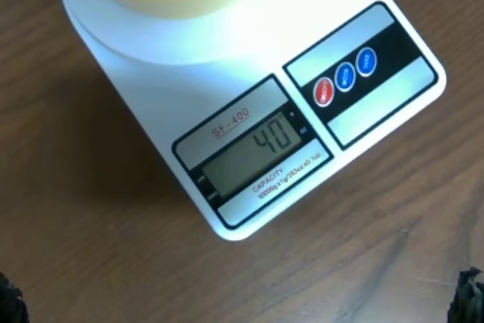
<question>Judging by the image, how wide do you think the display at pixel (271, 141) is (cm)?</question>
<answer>around 2.0 cm</answer>
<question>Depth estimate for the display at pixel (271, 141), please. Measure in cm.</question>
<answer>around 24.1 cm</answer>
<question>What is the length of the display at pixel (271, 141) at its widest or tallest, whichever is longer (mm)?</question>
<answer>around 51 mm</answer>
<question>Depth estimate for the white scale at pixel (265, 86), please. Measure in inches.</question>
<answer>around 9.6 in</answer>
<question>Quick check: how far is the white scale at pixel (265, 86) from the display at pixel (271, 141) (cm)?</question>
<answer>around 2.9 cm</answer>
